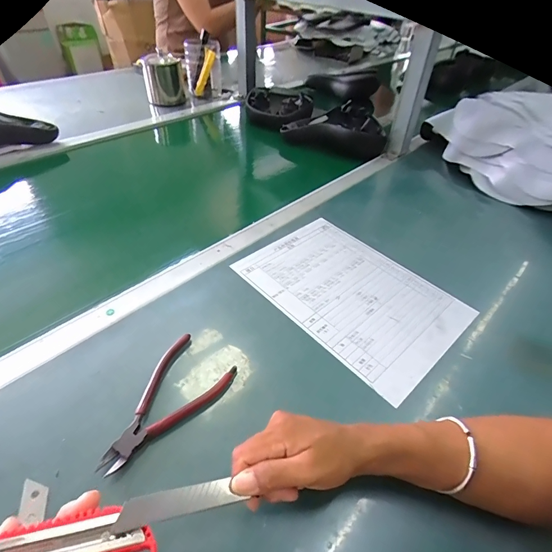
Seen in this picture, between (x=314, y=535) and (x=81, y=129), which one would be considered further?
(x=81, y=129)

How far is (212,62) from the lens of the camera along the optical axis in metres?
1.05

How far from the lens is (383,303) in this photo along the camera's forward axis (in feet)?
1.59

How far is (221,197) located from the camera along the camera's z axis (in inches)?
53.18

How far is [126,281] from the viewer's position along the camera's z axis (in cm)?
137.9

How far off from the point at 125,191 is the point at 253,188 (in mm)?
456

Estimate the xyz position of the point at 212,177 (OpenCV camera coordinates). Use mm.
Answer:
(-236, -366, 1297)

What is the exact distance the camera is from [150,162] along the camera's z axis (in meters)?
1.20

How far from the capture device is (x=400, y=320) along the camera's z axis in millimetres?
468

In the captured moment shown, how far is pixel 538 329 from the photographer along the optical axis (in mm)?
472

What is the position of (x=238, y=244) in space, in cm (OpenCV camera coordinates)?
(-6.1, -5.1, 56.7)

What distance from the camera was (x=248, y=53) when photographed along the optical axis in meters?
1.02

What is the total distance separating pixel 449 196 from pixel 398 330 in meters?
0.50

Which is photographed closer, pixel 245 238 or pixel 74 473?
pixel 74 473

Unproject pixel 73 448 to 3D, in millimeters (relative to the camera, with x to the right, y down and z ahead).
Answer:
(-188, 161, 324)

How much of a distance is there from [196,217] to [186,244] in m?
0.12

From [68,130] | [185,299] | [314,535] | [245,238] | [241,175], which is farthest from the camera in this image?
[241,175]

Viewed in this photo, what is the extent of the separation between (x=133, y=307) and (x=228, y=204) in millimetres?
961

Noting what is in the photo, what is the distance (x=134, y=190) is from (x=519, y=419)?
1.26 metres

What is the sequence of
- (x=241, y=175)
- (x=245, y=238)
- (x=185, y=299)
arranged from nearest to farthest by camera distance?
(x=185, y=299) → (x=245, y=238) → (x=241, y=175)

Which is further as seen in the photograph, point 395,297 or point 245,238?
point 245,238

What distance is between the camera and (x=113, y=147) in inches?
44.47

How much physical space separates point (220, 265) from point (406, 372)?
289 mm
